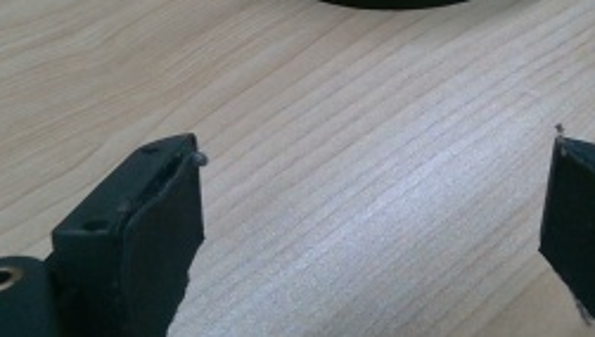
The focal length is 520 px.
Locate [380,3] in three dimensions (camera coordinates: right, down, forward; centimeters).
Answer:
(3.2, -6.4, 19.4)

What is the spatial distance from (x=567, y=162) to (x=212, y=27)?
0.151 meters

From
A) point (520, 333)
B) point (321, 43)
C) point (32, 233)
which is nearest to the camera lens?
point (520, 333)

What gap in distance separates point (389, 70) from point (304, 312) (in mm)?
89

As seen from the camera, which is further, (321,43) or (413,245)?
(321,43)

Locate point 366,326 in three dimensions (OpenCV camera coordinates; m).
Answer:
(0.017, 0.039, 0.130)

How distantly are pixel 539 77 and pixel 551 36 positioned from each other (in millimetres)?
21

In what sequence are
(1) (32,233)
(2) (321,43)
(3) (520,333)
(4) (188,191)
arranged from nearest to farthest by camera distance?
1. (4) (188,191)
2. (3) (520,333)
3. (1) (32,233)
4. (2) (321,43)

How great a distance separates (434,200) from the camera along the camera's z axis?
14.7 cm

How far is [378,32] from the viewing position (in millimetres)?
190

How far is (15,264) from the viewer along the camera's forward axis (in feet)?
0.233

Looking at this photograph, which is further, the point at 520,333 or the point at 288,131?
the point at 288,131

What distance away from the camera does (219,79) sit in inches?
7.29

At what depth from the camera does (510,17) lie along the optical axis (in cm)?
18.6

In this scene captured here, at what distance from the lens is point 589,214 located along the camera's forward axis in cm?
8.1

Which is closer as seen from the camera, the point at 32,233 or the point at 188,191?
the point at 188,191

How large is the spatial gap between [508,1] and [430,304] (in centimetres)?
12.6

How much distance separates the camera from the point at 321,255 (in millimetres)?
142

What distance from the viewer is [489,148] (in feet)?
0.508

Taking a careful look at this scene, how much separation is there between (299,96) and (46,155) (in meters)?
0.086

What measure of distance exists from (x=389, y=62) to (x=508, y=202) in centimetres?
6.5

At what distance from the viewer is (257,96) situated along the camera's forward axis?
0.585 feet

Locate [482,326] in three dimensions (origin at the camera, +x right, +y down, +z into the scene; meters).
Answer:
(0.046, 0.039, 0.126)
